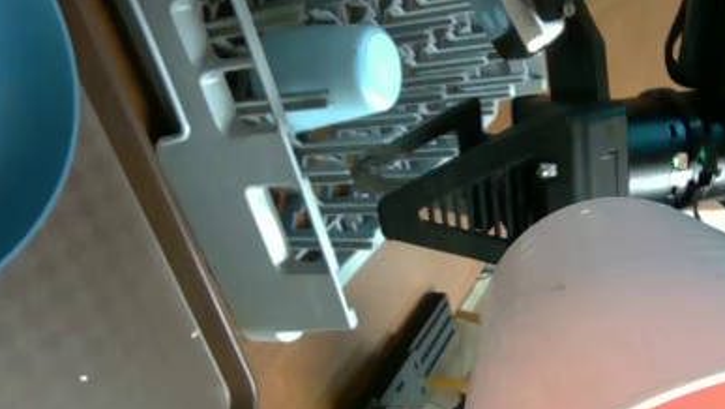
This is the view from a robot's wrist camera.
Prompt: Which one is farther, camera-wise: pixel x=150, y=207 or pixel x=579, y=241? Answer in a sentence.
Response: I'd go with pixel x=150, y=207.

Prompt: Pixel x=684, y=207 is how far from the camera? [inches] No need to be exact. Answer in a sentence.
Response: Its depth is about 10 inches.

Prompt: Check which of pixel x=606, y=218 and pixel x=111, y=201 is farther from the camera. Answer in a sentence.
Response: I think pixel x=111, y=201.

Prompt: Which sits closer to the camera, pixel x=205, y=6 or pixel x=473, y=162, in this frame? Answer in a sentence.
Response: Pixel x=473, y=162 is closest.

Prompt: Kindly provide the distance between pixel x=473, y=162 and pixel x=579, y=241. [inches] No need to be exact. Answer in a sentence.
Response: That's roughly 4 inches.

Prompt: Report the point-to-point distance between pixel x=606, y=218 and pixel x=205, y=6. [inches] No need to be exact. Tell me briefly.
Response: 12 inches

Prompt: So how far is pixel x=111, y=201 from pixel x=150, y=207? [inches] No need to be exact. Tell me briefly.
Response: Roughly 1 inch in a straight line.

